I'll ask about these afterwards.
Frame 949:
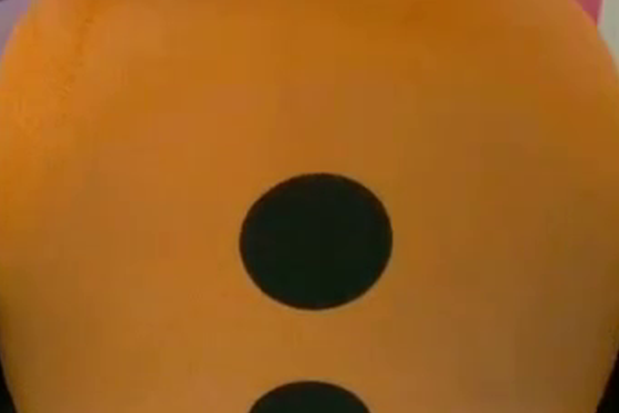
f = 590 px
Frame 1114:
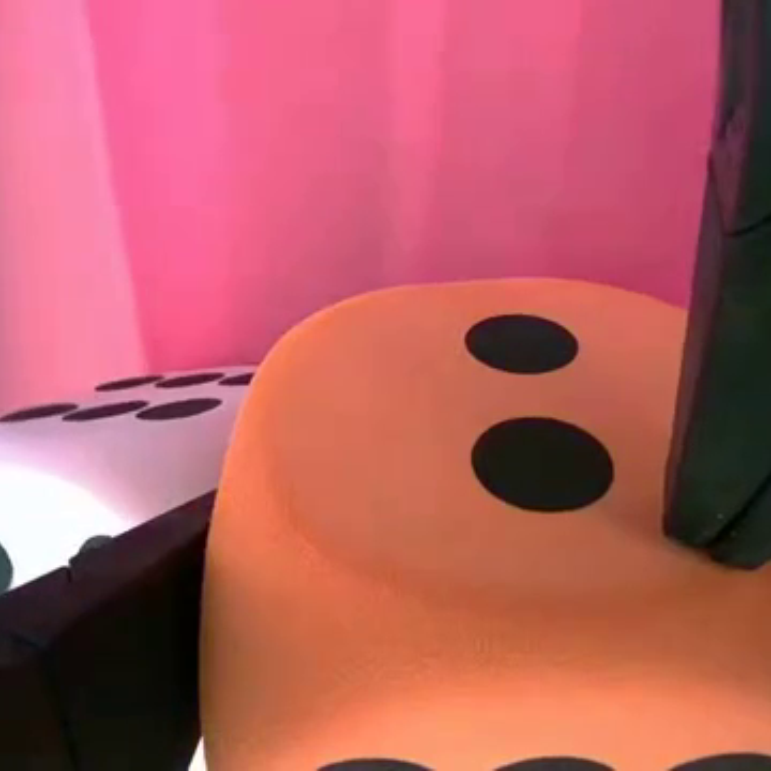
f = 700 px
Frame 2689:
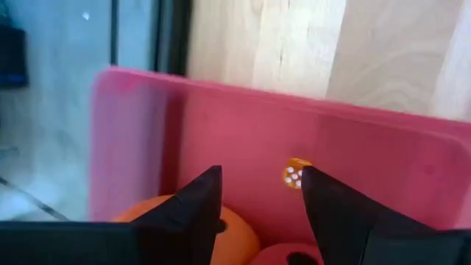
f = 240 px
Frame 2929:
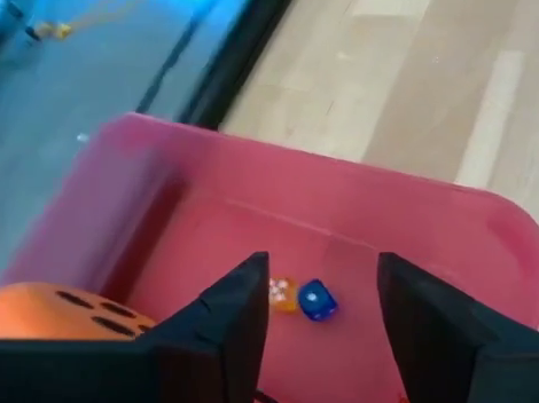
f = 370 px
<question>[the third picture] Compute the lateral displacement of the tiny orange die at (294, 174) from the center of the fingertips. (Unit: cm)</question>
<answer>2.5 centimetres to the right.</answer>
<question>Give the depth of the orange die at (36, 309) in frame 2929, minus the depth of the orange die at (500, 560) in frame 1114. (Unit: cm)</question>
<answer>4.0 centimetres.</answer>
